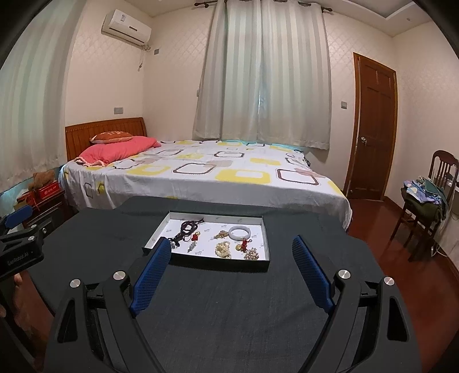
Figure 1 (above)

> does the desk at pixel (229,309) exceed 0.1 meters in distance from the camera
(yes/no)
yes
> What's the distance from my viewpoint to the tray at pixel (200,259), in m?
0.389 meters
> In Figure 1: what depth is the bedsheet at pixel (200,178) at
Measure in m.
0.804 meters
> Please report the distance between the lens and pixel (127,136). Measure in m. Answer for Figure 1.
1.479 meters
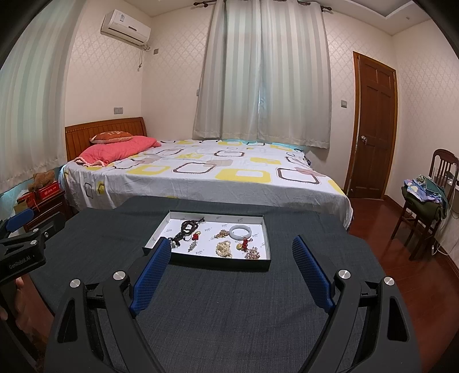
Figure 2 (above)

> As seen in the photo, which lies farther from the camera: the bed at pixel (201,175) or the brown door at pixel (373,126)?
the brown door
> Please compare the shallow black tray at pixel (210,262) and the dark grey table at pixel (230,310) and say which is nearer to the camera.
the dark grey table
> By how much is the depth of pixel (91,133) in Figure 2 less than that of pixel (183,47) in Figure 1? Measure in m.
0.409 meters
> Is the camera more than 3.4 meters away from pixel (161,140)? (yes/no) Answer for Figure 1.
no
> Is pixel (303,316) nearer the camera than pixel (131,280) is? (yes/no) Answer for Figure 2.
no
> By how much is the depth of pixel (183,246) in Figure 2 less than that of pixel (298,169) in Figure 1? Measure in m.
0.580 meters
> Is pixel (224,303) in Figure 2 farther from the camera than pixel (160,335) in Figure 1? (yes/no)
yes
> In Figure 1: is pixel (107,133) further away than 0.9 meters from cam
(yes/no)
yes
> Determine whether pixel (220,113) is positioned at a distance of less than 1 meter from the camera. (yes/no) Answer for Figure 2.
no
